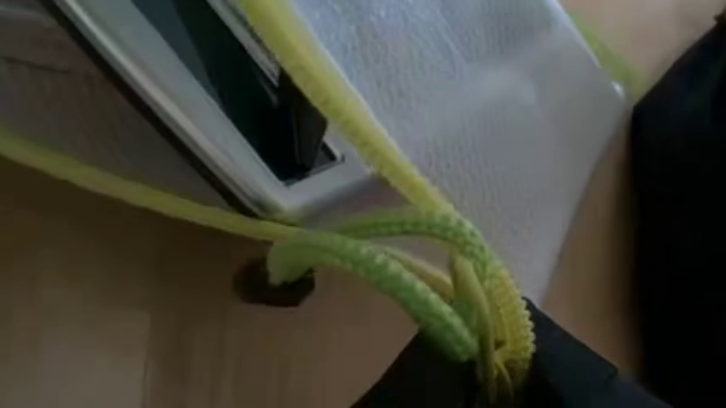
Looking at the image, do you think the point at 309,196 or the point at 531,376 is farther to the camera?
the point at 309,196

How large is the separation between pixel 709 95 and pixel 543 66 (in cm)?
6.4

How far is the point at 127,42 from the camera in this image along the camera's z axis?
0.110 meters

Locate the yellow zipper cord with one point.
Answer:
[469,302]

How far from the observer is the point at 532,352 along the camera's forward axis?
7.7 cm

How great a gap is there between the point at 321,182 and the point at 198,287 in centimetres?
4.0

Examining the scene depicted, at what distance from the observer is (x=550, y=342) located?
0.081 meters

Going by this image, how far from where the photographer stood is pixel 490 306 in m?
0.087

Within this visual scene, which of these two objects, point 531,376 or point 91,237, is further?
point 91,237

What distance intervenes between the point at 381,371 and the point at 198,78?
0.272 feet

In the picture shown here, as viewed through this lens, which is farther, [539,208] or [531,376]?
[539,208]

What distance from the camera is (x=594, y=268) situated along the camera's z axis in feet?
0.641

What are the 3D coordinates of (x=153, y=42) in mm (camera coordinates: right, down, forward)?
(-39, -31, 113)

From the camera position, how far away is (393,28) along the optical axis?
178 mm

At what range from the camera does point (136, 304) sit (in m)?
0.130

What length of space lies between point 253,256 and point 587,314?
0.114 meters

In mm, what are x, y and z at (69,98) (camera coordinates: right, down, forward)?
(-69, -25, 142)

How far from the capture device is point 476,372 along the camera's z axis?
0.252 feet
